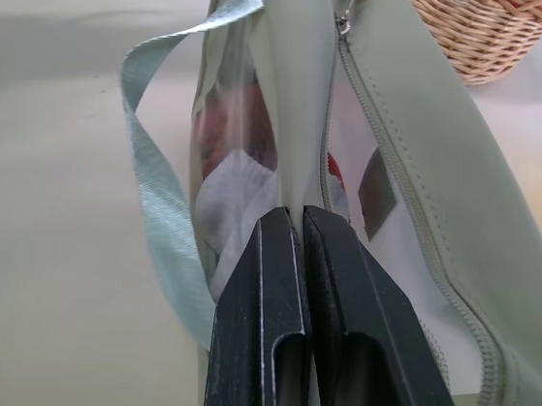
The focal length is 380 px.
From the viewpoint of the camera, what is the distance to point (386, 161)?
97 mm

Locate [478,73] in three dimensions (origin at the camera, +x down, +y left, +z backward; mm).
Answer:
(-145, -231, -431)

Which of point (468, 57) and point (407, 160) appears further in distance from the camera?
point (468, 57)

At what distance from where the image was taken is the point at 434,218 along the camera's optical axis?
89 mm

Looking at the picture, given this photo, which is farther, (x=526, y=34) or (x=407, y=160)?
(x=526, y=34)

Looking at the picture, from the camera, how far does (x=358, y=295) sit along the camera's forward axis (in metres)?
0.064

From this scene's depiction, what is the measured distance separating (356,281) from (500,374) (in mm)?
37

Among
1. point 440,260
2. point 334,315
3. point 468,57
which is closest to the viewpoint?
point 334,315

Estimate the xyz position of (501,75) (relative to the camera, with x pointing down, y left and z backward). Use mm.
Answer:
(-153, -275, -461)

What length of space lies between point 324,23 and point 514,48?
1.409ft

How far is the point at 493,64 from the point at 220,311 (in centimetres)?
47.8

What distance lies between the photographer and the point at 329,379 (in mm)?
65

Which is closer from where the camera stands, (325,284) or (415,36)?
(325,284)

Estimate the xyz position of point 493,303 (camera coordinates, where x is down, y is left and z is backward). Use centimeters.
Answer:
(2.1, -4.7, -8.2)

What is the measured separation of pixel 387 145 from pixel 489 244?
1.28 inches

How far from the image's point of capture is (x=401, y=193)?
9.4 cm

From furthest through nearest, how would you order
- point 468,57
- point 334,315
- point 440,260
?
point 468,57
point 440,260
point 334,315

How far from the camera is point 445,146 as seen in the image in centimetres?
9.5

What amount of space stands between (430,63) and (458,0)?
0.325 metres

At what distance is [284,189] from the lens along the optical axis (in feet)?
0.293

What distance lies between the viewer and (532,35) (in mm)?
420

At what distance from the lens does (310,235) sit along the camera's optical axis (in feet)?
0.261

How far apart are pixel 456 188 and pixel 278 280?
0.169 ft
